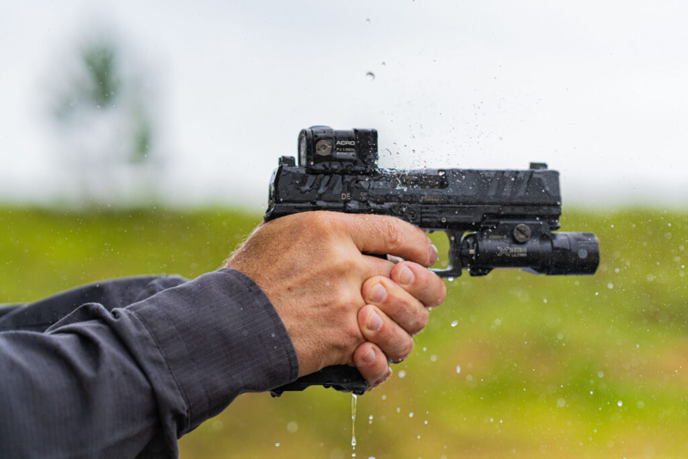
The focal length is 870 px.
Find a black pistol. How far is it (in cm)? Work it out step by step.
Pixel: (433, 205)
Opposite edges: (270, 189), (598, 241)
Span in pixels = sqrt((598 - 270)^2 + (241 - 189)^2) = 332 px
Actual span: about 20.8 cm
Depth = focal length * actual span / span in pixels = 870 * 20.8 / 332 = 54.5 cm
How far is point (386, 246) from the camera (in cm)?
50.7
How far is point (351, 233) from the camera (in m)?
0.497
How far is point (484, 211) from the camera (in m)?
0.550
